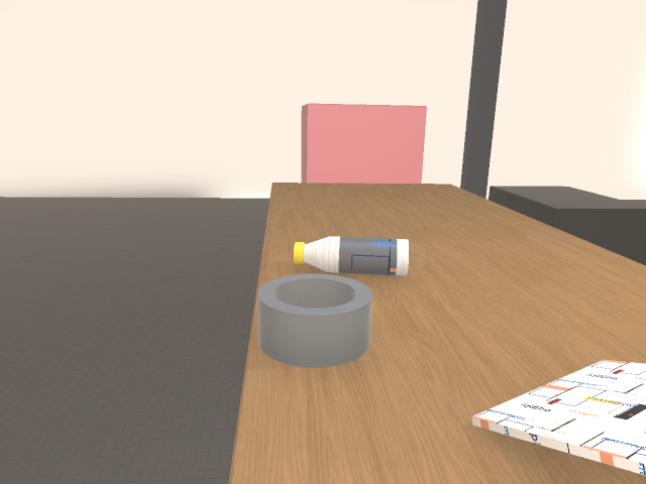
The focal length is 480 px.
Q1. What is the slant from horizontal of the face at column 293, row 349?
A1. 90°.

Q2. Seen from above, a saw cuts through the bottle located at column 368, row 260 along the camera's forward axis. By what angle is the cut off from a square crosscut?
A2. 5°.

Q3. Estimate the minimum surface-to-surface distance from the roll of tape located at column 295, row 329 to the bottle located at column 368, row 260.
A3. 12.7 cm.

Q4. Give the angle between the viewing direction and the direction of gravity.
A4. 75°.

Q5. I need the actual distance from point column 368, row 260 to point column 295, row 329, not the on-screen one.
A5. 24.1 cm.

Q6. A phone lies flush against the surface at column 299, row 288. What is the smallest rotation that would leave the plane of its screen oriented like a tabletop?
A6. 90°.

